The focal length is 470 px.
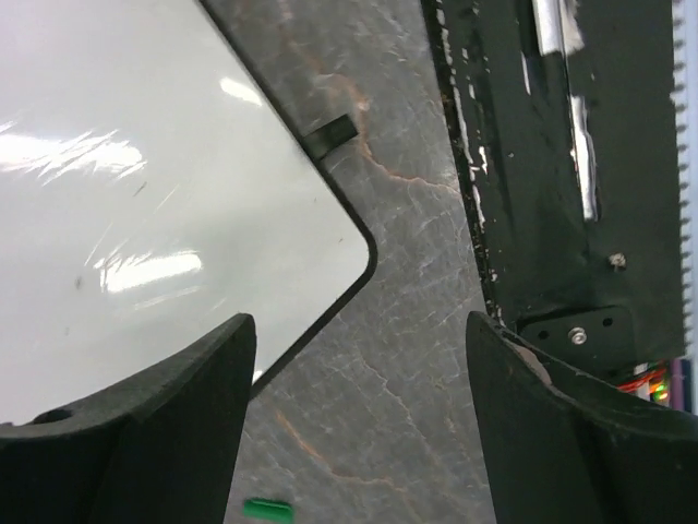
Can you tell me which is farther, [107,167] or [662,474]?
[107,167]

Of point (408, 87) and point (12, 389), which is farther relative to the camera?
point (408, 87)

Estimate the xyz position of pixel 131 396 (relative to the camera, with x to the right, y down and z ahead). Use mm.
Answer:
(-39, 24, 87)

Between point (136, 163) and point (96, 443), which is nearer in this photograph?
point (96, 443)

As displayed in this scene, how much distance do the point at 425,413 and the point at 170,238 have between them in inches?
8.73

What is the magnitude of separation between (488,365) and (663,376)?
0.268 m

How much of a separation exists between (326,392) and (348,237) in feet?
0.440

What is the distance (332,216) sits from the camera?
0.856 ft

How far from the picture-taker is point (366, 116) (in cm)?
26.9

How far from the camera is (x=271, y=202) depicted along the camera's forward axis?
24.3 cm

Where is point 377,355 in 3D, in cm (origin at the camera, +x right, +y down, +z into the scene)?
(2.0, 6.5, 32.7)

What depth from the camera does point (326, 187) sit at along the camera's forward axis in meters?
0.260

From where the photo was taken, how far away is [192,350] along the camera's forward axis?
0.372ft

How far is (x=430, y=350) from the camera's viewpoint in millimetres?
322

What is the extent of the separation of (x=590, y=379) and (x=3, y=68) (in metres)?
0.234

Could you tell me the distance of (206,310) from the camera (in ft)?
0.733

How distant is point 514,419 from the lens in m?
0.095
